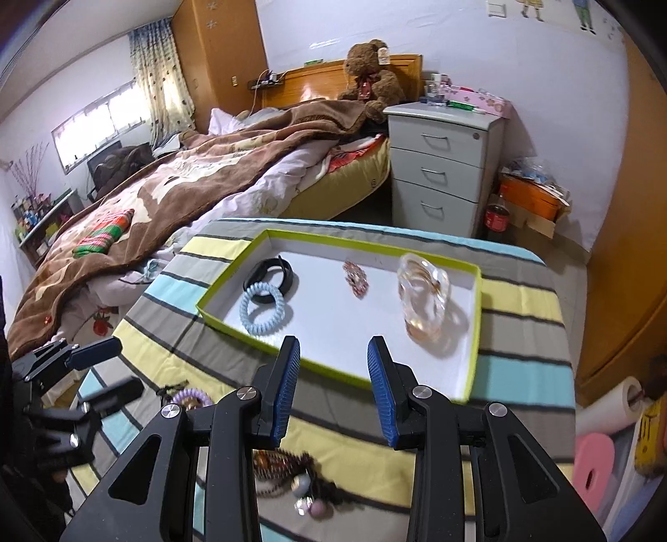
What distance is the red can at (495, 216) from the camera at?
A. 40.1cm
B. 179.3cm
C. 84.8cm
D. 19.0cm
C. 84.8cm
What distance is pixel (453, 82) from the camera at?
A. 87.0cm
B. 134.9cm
A. 87.0cm
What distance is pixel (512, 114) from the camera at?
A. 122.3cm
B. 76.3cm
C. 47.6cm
B. 76.3cm
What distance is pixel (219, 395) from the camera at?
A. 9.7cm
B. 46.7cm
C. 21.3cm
C. 21.3cm
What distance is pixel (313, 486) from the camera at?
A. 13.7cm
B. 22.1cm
A. 13.7cm
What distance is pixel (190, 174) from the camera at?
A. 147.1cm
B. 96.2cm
B. 96.2cm
